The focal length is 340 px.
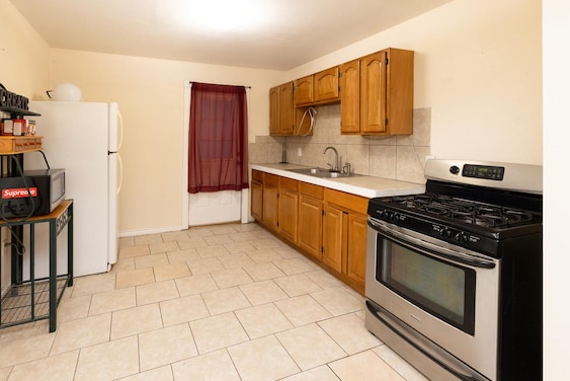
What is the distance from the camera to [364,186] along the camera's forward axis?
2703mm

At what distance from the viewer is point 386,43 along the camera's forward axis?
10.6 ft

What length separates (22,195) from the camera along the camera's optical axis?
212cm

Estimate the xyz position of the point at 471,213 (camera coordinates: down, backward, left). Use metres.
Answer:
(0.13, -1.92, -1.04)

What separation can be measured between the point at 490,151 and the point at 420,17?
130 cm

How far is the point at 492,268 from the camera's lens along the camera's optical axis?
59.9 inches

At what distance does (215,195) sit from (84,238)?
203 cm

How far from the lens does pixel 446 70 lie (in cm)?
266

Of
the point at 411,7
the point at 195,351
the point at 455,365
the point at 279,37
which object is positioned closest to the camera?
the point at 455,365

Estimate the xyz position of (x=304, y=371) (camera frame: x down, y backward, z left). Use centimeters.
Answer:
(101, -191, -11)

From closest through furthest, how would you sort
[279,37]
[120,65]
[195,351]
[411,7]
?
[195,351]
[411,7]
[279,37]
[120,65]

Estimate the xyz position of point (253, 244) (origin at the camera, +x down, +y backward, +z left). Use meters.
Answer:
(0.66, -4.14, 0.39)

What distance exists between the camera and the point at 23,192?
2120 millimetres

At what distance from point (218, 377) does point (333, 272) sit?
5.41 feet

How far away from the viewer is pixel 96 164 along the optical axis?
9.92ft

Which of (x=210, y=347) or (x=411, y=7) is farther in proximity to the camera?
(x=411, y=7)

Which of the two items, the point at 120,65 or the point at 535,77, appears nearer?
the point at 535,77

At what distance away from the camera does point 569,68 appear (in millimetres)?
1213

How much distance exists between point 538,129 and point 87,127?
3.44 m

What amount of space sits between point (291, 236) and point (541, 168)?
8.03 ft

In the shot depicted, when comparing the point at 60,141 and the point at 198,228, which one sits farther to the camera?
the point at 198,228

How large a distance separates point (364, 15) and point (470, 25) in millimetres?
825

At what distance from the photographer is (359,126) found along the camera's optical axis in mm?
3128
